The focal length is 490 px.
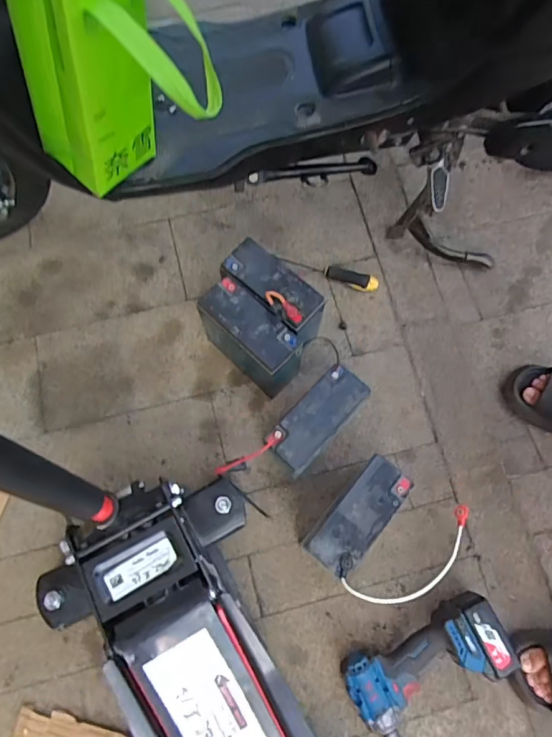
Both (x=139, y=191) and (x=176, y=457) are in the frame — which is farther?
(x=176, y=457)

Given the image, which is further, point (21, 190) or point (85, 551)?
point (21, 190)

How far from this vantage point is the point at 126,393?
91.7cm

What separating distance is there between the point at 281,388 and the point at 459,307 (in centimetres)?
39.1

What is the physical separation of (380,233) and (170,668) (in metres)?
0.856

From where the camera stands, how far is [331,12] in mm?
746

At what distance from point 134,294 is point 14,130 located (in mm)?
423

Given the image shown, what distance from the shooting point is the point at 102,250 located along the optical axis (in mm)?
994

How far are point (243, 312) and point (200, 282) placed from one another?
0.207 metres

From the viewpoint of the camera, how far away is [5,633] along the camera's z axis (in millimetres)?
788

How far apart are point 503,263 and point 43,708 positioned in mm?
1127

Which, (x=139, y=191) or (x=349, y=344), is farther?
(x=349, y=344)

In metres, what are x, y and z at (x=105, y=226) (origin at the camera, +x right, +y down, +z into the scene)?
(-0.353, -0.295, 1.012)

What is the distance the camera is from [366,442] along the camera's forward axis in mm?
889

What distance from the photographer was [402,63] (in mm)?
680

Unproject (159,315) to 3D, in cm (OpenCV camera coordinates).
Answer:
(-22.5, -10.3, 94.5)

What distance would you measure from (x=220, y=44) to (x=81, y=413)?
67.4 centimetres

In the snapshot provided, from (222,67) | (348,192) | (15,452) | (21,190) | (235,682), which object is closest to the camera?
(15,452)

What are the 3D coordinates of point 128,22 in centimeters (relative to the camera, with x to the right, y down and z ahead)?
(-13.9, -32.6, 46.1)

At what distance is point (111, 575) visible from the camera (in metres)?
0.698

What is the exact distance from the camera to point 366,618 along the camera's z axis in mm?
800

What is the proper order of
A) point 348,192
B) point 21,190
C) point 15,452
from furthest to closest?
1. point 348,192
2. point 21,190
3. point 15,452

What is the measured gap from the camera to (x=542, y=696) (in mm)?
741
